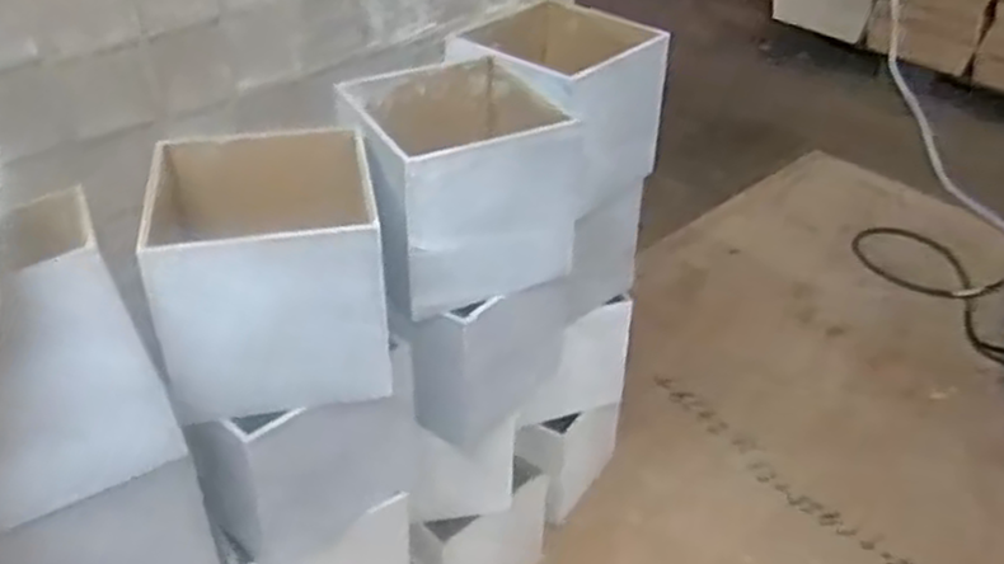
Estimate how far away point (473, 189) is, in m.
0.54
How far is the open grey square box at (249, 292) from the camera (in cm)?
50.5
